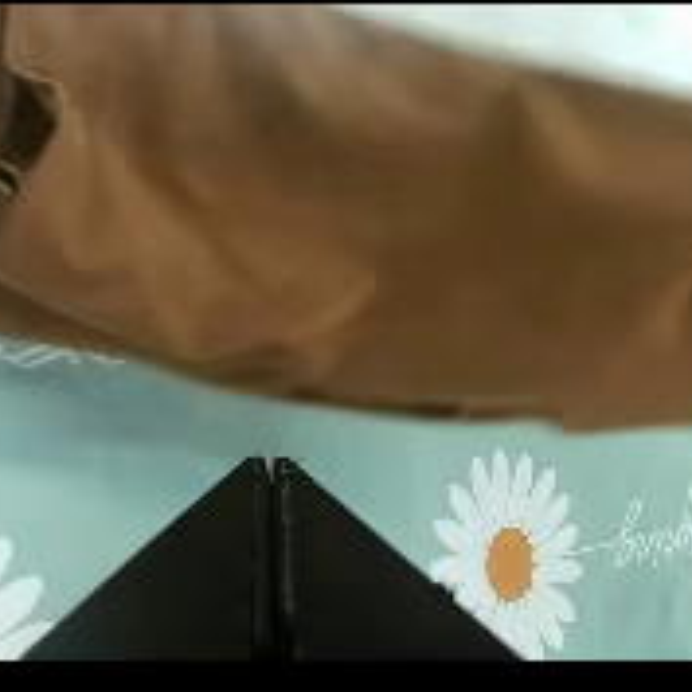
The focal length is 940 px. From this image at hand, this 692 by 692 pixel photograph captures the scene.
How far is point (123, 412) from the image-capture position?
36.9cm

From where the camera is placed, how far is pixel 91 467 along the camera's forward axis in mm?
358

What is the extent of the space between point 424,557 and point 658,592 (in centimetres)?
20.3

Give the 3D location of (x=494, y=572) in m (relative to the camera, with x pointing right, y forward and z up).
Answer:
(0.078, 0.502, -0.120)

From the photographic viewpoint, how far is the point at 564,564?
54.2 centimetres

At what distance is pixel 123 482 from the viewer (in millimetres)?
366

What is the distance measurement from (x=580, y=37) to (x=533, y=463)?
10.53 inches

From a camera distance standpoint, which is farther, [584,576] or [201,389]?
[584,576]

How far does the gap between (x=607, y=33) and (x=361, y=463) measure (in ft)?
1.13

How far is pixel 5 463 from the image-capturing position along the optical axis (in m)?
0.34

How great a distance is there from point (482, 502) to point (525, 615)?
0.07 meters

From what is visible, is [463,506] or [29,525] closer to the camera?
[29,525]

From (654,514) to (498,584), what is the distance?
15.5cm

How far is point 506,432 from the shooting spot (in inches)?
20.47

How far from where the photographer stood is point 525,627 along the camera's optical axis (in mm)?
512

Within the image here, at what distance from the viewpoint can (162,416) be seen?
38.0cm

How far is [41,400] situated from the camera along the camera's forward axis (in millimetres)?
347

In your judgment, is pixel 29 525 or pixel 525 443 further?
pixel 525 443

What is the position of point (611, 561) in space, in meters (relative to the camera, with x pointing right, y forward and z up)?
(0.158, 0.571, -0.128)

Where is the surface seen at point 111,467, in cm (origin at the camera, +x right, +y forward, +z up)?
(-9.2, 36.3, -4.8)
